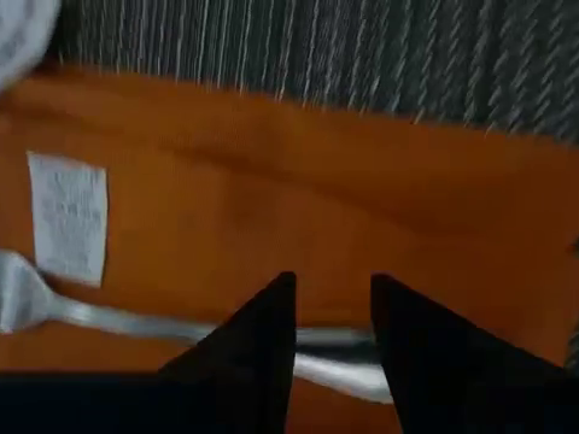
What's the range from the camera to the spot at pixel (556, 82)? Answer: 12.1 centimeters
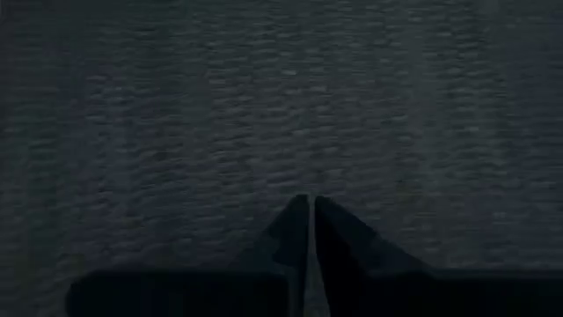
What's the range from the camera to the spot at pixel (3, 268)? Answer: 11.1 centimeters
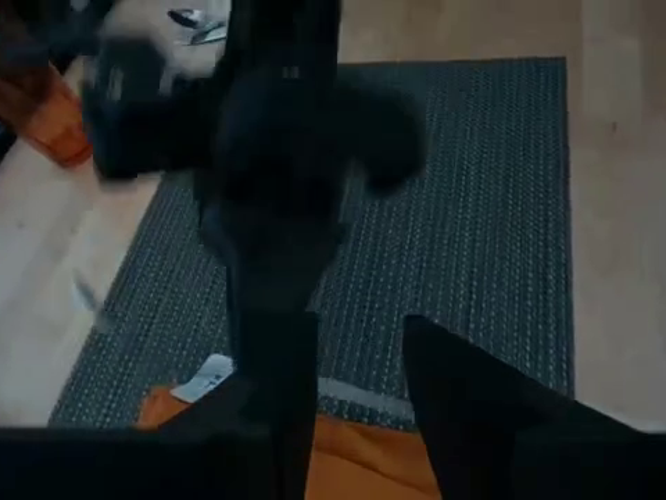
What's the range from the camera to the spot at pixel (303, 349)? Answer: 8.3 centimeters
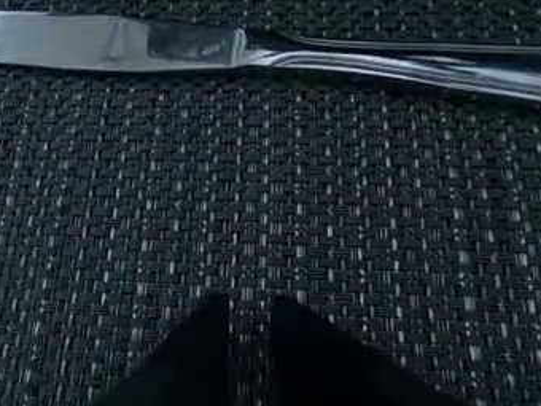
What's the range from the camera to the spot at pixel (412, 387)? Answer: 6.9 centimeters
